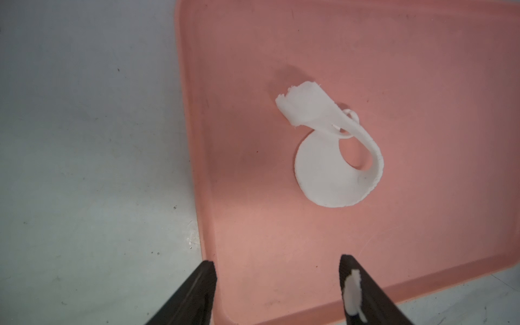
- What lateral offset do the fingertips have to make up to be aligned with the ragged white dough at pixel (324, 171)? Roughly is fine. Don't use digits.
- right fifty millimetres
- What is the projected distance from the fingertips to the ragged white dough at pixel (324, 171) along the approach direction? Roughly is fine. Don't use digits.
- seventy-four millimetres
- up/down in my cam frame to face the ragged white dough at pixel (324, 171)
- up
